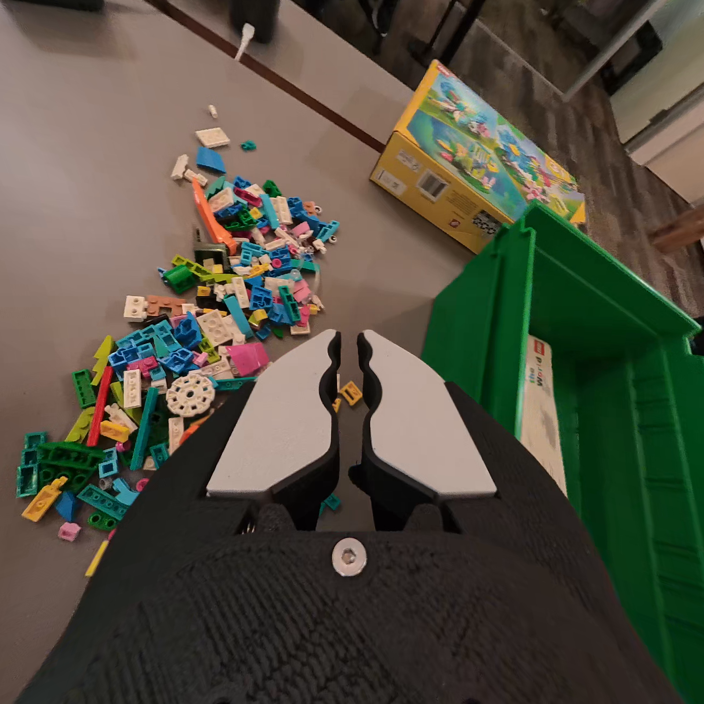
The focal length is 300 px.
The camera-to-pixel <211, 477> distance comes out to 6.7 centimetres.
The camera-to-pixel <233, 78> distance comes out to 31.4 centimetres.
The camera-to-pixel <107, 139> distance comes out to 23.9 centimetres.
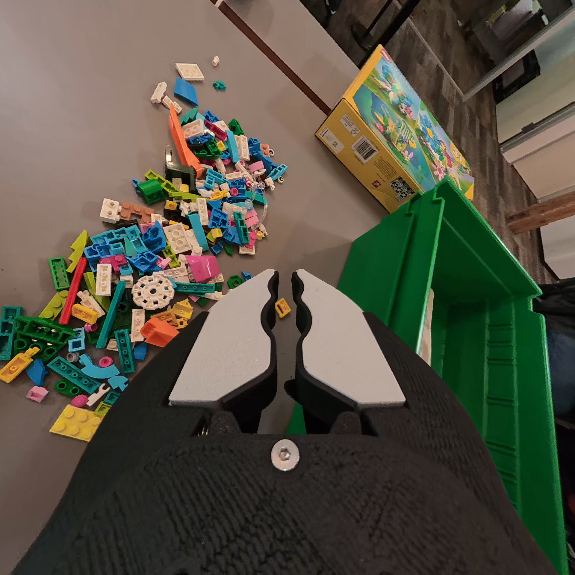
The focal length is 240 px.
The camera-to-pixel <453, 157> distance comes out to 42.6 centimetres.
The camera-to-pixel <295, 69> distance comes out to 35.4 centimetres.
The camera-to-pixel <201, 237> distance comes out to 21.8 centimetres.
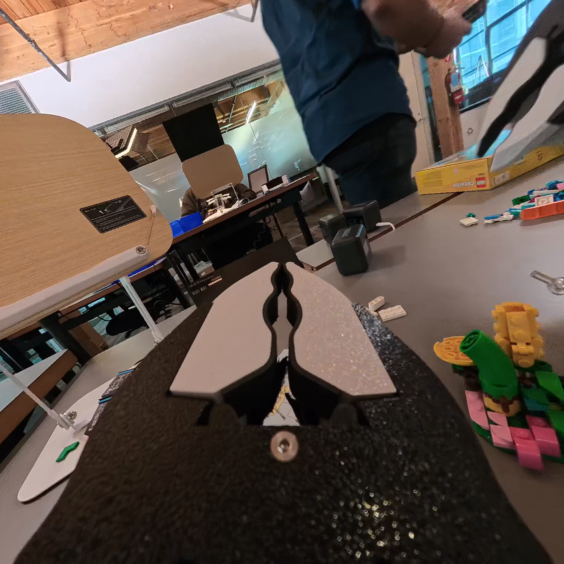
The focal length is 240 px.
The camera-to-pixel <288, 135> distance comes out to 373.3 centimetres.
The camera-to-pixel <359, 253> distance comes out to 35.7 centimetres.
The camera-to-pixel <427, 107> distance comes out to 427.5 centimetres.
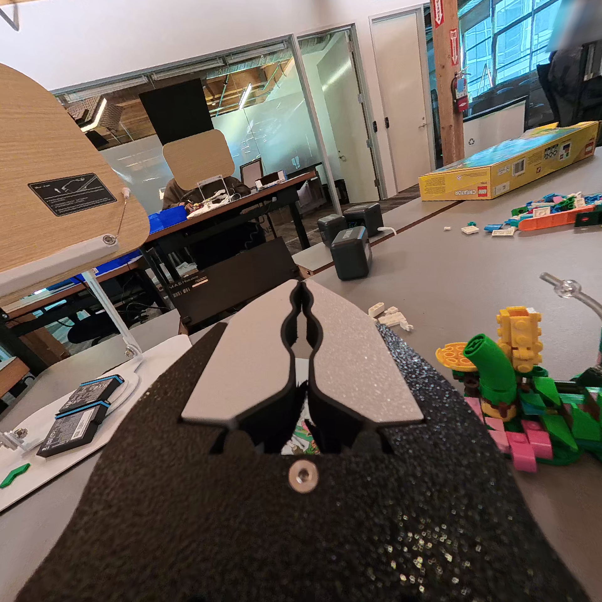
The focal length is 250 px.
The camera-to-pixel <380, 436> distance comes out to 6.1 centimetres.
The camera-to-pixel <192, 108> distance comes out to 125.2 centimetres.
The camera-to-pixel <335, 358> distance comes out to 8.1 centimetres.
